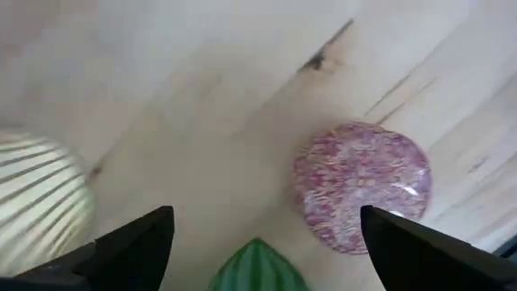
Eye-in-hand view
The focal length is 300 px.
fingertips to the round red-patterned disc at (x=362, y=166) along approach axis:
6 centimeters
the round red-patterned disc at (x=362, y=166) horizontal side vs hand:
right
